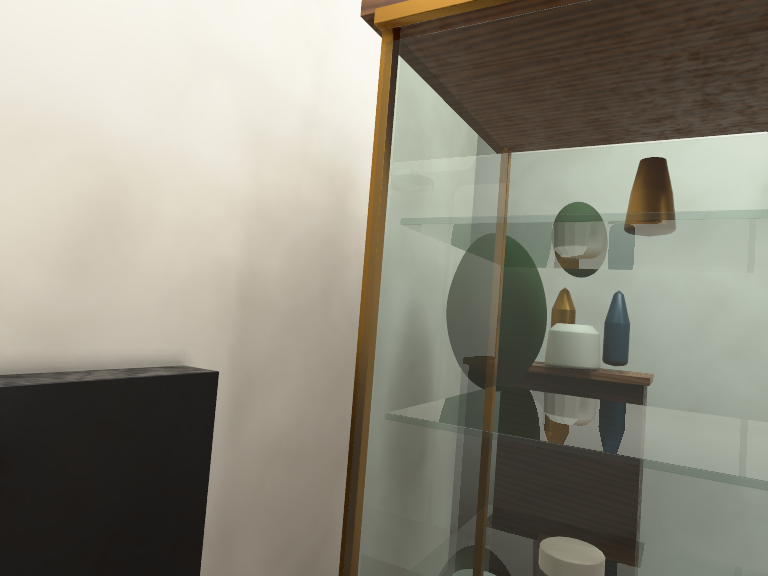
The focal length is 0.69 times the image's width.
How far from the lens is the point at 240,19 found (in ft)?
3.92

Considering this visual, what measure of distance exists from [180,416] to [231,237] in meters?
0.41

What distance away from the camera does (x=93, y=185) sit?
0.92 m

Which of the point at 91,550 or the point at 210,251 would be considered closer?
the point at 91,550

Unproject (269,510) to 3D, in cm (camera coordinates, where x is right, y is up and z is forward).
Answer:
(-28.9, -56.2, 135.0)

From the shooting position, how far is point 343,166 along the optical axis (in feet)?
5.16

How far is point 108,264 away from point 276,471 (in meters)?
0.69

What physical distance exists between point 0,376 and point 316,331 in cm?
79.7

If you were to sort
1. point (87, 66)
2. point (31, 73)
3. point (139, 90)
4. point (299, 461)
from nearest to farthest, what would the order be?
point (31, 73) → point (87, 66) → point (139, 90) → point (299, 461)

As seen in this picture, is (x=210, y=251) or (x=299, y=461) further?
(x=299, y=461)

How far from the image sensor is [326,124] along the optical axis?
1.49 m

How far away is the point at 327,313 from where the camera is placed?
60.37 inches

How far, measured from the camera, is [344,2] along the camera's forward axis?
1.54 metres

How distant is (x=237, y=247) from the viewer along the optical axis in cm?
121.6

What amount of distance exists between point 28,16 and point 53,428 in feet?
2.04

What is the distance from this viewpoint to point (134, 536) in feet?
2.96

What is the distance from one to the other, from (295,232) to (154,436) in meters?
0.64

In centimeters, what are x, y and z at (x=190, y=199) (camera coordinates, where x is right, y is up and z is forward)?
(-39.6, 18.1, 109.5)

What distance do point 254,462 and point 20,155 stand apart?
32.41 inches

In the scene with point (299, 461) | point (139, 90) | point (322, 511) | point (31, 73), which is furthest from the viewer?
point (322, 511)

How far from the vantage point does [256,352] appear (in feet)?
4.21

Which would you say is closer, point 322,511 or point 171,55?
point 171,55

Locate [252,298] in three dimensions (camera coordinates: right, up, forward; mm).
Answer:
(-311, -25, 1265)
